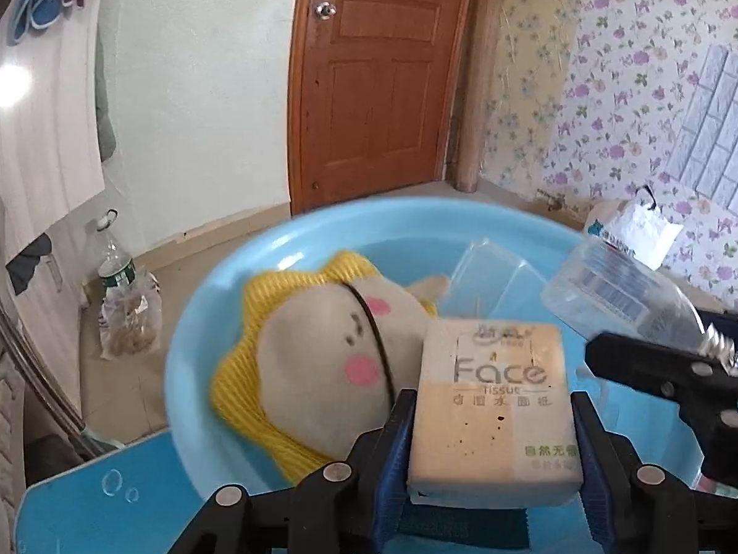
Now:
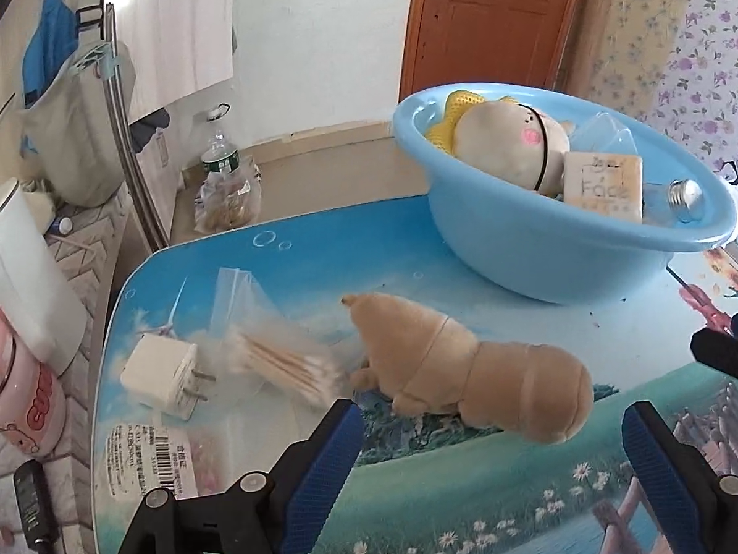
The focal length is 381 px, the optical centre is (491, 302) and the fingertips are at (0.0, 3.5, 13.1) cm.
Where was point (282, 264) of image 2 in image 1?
[131, 524]
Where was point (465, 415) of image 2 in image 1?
out of view
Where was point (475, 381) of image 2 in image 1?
out of view
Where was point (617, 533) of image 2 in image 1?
out of view
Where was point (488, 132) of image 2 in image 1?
[293, 378]
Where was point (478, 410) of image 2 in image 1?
out of view
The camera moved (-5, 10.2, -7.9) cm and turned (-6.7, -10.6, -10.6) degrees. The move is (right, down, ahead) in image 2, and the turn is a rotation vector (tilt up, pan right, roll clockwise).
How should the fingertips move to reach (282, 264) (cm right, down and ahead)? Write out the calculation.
Match in image 1: (131, 524)
Lens distortion: too large to triangulate
Depth ~ 24.2 cm
Right of the camera ~ -14.9 cm
Down from the camera ~ -2.7 cm
Offset = (right, down, depth) - fingertips = (-14.9, -2.7, 24.2) - (0.0, 3.5, 13.1) = (-14.9, -6.2, 11.1) cm
Between the fingers? no
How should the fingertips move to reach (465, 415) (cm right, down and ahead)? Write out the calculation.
Match in image 1: out of view, so can't triangulate
Depth ~ 16.4 cm
Right of the camera = (x - centre x) * depth / focal length = (465 - 491) * 16.4 / 381 = -1.1 cm
Down from the camera = (y - centre y) * depth / focal length = (415 - 302) * 16.4 / 381 = 4.9 cm
Offset = (right, down, depth) - fingertips = (-1.1, 4.9, 16.4) - (0.0, 3.5, 13.1) = (-1.1, 1.4, 3.3) cm
Between the fingers? no
